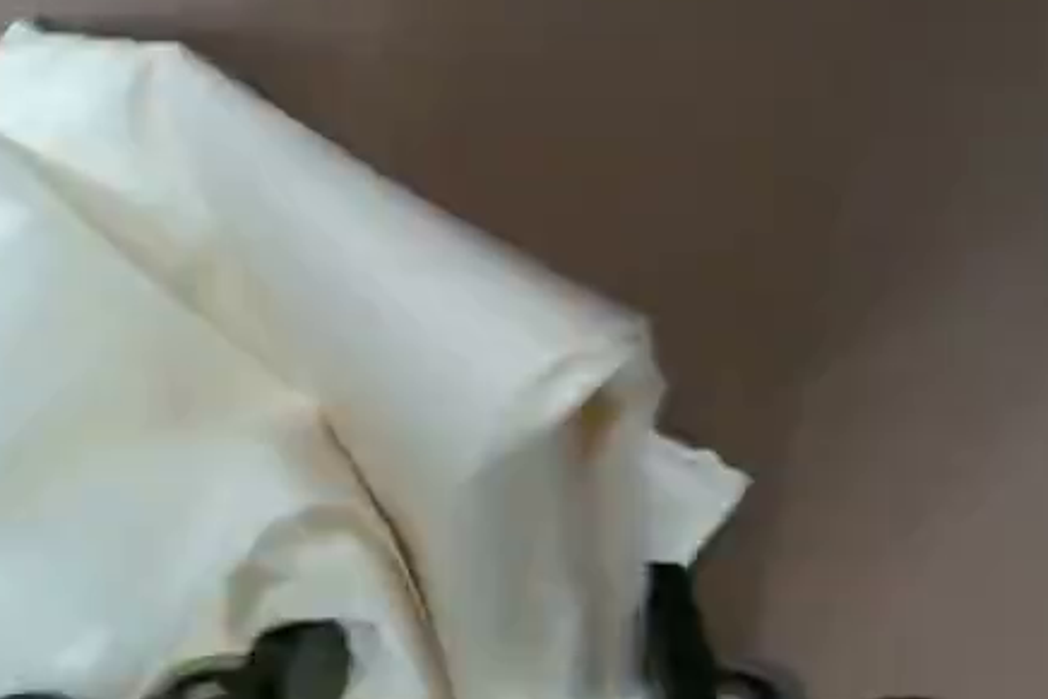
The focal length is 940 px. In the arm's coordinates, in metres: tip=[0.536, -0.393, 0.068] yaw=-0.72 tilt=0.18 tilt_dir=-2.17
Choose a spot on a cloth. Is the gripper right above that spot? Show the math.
Cloth: pixel (176, 387)
Spot straight below the gripper: (498, 606)
Gap right in the picture ≈ -0.055 m
Gap up in the picture ≈ 0.033 m
Picture right, in the arm's axes = (cos(yaw), sin(yaw)) = (cos(-0.72), sin(-0.72)) = (0.752, -0.659)
Picture up, in the arm's axes = (-sin(yaw), cos(yaw)) = (0.659, 0.752)
Move = gap right × picture right + gap up × picture up = -0.055 × (0.752, -0.659) + 0.033 × (0.659, 0.752) = (-0.020, 0.061) m
Target = tip + move = (0.536, -0.393) + (-0.020, 0.061) = (0.516, -0.332) m
Distance to move = √((-0.020)² + 0.061²) = 0.064 m
Lined up (within 0.02 m)? 0.064 ≥ 0.02, so no
